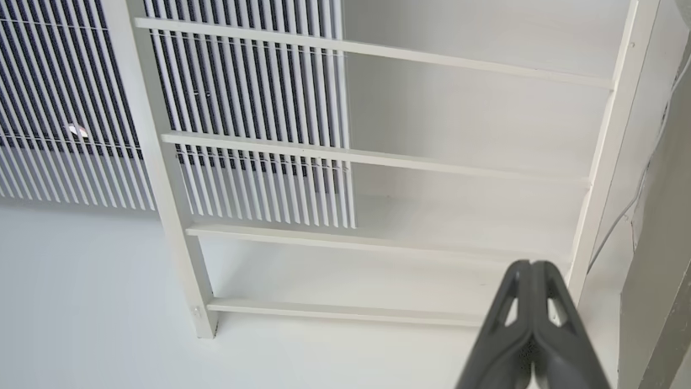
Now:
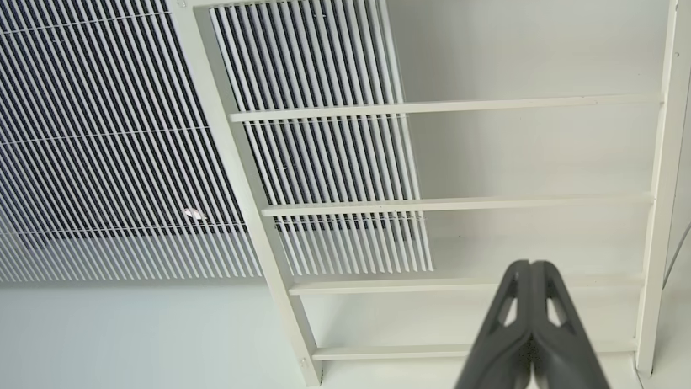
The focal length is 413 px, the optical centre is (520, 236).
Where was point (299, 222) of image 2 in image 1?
[205, 155]
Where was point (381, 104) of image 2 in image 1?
[317, 37]
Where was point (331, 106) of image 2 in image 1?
[258, 29]
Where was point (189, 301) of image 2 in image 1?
[65, 230]
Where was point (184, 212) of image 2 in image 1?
[66, 125]
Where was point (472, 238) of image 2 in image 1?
[401, 199]
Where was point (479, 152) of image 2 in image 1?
[420, 111]
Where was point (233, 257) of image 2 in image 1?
[122, 184]
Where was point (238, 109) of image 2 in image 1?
[146, 14]
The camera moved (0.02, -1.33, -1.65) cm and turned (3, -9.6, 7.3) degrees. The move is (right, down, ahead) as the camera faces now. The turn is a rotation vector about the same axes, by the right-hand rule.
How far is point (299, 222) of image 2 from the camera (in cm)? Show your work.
Same point in image 1: (205, 155)
Lens distortion: too large to triangulate
Estimated depth ~ 96.9 cm
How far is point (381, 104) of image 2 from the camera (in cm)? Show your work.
Same point in image 1: (317, 37)
Lens distortion: small
With the camera's turn undone = (317, 37) rotated by (-3, 9.6, -7.3) degrees = (380, 96)
Shift in y = 96 - 104 = -8 px, too small to triangulate
Estimated depth ~ 78.0 cm
